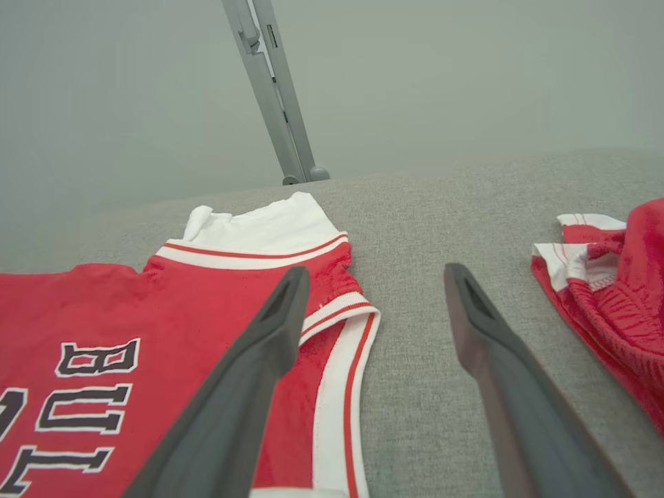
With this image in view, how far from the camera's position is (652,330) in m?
0.14

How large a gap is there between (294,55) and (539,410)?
657mm

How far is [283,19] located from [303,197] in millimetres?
399

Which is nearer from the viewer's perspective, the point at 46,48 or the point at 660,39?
the point at 660,39

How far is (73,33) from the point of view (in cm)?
60.8

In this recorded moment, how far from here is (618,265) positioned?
0.16 meters

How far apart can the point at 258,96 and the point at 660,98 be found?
729 millimetres

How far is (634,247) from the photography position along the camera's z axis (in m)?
0.16

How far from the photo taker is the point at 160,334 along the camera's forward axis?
9.09 inches

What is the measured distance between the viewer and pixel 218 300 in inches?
9.44

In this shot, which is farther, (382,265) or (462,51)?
(462,51)

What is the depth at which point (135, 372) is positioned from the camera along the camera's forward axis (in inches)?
8.40

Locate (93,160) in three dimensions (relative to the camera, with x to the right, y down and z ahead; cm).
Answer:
(-51.4, -19.0, 76.7)

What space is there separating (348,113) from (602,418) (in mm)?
611

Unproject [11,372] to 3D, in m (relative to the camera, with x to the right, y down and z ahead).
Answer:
(-0.216, 0.083, 0.238)

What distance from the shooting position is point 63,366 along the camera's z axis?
23.2 cm

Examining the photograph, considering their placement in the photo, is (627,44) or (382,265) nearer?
(382,265)

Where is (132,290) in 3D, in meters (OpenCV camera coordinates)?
(-0.149, 0.031, 0.267)

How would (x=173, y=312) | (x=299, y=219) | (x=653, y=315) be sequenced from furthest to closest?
(x=299, y=219)
(x=173, y=312)
(x=653, y=315)

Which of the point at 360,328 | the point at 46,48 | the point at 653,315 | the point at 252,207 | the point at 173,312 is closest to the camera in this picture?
the point at 653,315

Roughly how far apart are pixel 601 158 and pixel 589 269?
0.22 meters

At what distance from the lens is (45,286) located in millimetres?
302

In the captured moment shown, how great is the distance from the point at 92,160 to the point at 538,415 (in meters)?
0.93
